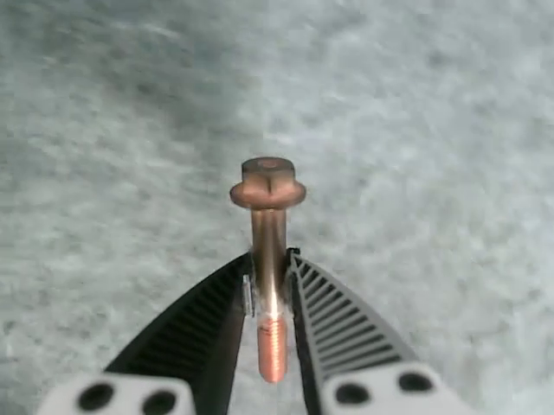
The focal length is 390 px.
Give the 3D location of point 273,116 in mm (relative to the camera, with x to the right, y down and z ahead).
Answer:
(-1, -36, 156)

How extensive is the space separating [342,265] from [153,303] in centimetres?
9.1

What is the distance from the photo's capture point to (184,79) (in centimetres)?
15.2

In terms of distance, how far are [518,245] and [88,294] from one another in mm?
198

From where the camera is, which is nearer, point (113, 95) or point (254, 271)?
point (254, 271)

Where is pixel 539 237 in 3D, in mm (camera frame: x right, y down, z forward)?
(116, 14, 173)

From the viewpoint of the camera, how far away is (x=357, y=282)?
0.598 feet

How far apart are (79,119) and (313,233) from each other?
0.11 meters

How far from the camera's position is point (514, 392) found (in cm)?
20.3

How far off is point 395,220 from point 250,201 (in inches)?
3.28

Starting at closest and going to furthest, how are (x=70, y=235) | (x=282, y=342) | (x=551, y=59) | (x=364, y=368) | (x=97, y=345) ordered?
(x=364, y=368)
(x=282, y=342)
(x=551, y=59)
(x=70, y=235)
(x=97, y=345)

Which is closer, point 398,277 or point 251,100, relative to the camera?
point 251,100

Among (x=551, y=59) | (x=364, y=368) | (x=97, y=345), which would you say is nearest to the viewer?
(x=364, y=368)

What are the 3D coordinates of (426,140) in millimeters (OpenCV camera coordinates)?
(60, -27, 159)

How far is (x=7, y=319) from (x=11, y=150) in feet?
0.28

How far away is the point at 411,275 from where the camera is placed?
18.1 centimetres

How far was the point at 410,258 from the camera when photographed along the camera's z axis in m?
0.18

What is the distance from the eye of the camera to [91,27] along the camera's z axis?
0.479 ft

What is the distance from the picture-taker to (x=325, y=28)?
0.14m

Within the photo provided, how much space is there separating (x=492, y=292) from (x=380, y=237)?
0.06 metres

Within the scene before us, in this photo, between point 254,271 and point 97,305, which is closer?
point 254,271

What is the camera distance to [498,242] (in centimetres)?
17.4

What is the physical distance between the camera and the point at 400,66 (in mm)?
149
